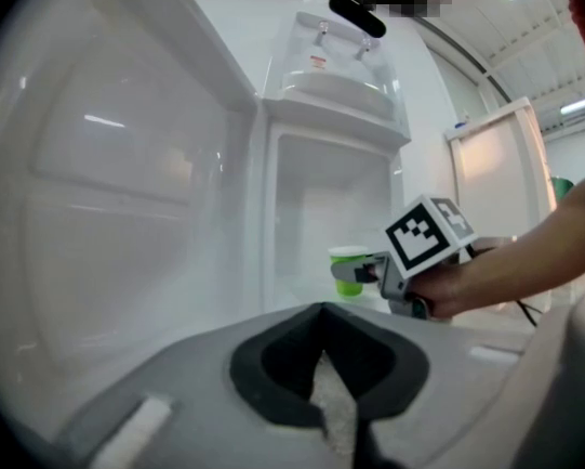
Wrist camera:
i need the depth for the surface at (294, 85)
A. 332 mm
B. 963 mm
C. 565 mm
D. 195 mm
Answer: D. 195 mm
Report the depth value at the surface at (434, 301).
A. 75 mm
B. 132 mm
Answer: B. 132 mm
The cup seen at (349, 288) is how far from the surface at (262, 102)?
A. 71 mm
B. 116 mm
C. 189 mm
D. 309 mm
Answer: D. 309 mm
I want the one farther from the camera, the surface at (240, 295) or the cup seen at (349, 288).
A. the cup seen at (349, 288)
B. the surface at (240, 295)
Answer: A. the cup seen at (349, 288)
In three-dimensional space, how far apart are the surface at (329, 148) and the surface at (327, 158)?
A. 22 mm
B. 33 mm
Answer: B. 33 mm
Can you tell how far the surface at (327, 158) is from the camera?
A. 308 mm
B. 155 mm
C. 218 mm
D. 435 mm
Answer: A. 308 mm
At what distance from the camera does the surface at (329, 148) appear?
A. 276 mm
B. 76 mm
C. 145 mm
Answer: A. 276 mm
